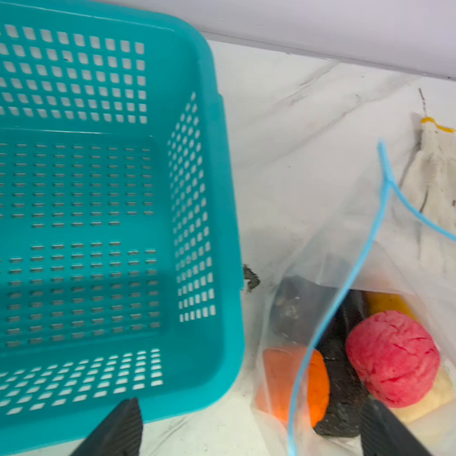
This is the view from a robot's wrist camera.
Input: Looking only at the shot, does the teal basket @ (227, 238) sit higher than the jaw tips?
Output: Yes.
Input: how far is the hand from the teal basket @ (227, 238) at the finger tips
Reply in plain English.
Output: 12.9 cm from the fingertips.
